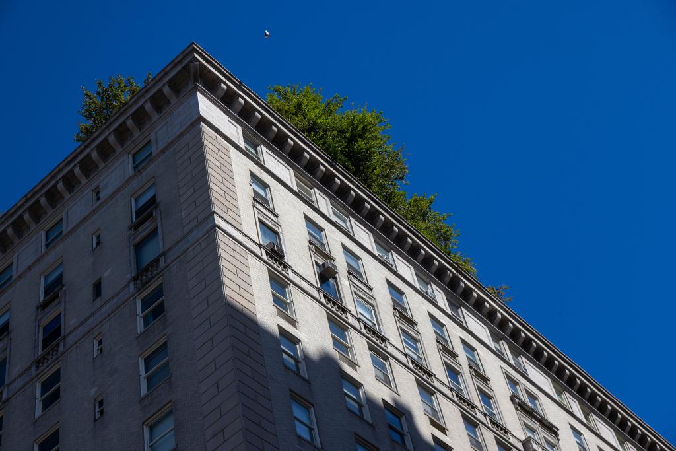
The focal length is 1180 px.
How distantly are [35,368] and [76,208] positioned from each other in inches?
333

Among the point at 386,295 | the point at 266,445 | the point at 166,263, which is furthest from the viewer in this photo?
the point at 386,295

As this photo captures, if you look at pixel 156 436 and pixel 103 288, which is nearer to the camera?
pixel 156 436

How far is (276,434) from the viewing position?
35.2 m

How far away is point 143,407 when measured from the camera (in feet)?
123

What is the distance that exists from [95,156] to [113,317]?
10592 mm

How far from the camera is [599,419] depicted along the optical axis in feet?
209

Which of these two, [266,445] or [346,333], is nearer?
[266,445]

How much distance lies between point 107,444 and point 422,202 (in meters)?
44.0

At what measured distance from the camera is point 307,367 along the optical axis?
3997cm

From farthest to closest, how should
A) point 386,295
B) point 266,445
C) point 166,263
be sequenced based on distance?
1. point 386,295
2. point 166,263
3. point 266,445

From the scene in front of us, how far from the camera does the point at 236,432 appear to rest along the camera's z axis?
3388cm

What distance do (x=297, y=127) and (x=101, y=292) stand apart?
30.8 m

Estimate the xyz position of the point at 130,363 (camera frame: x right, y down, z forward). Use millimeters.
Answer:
(-6943, 4614, 39594)

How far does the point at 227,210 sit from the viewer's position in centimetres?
4275

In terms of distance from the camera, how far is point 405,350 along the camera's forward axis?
156ft

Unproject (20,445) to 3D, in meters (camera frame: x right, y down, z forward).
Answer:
(-11.06, 7.65, 41.19)

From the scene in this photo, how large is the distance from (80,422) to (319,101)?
136 ft

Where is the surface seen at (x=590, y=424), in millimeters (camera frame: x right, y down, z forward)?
(13269, 10476, 62219)

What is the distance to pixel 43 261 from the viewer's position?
1917 inches

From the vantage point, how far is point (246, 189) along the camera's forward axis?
4569cm

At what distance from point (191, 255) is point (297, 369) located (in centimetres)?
551

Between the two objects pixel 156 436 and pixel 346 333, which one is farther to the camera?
pixel 346 333
